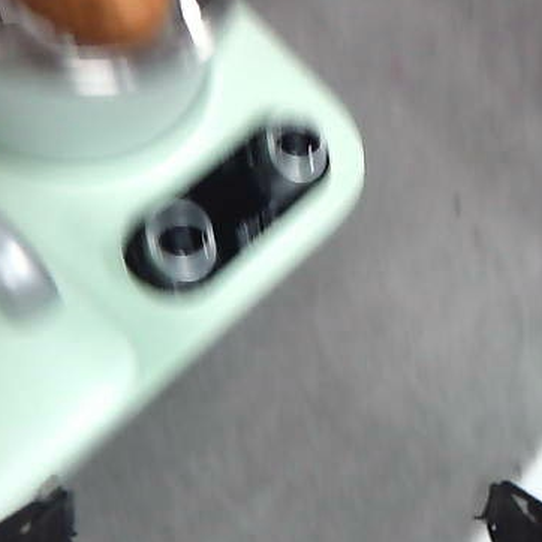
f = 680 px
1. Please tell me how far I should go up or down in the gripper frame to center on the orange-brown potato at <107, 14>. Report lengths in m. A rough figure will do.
The up/down move of the end effector in its own frame that lines it up with the orange-brown potato at <107, 14> is 0.10 m up.
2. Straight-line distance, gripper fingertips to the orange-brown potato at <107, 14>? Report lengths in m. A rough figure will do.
The fingertips are 0.23 m from the orange-brown potato at <107, 14>.
